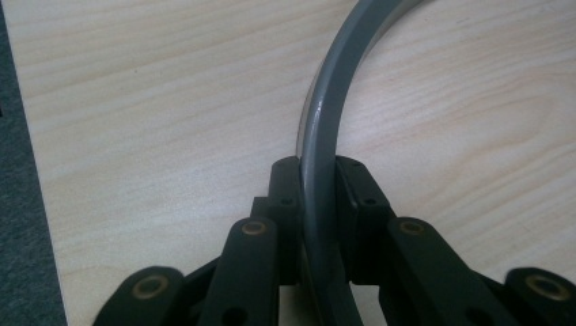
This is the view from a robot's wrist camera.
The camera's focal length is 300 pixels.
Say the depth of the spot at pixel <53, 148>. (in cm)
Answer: 11.5
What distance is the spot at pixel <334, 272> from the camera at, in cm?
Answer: 8.8
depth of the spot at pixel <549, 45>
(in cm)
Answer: 13.7
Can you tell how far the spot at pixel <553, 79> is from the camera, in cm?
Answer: 13.3
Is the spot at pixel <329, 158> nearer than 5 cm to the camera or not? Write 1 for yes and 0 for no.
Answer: 0
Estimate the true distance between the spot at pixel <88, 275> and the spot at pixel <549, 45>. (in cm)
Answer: 21.8
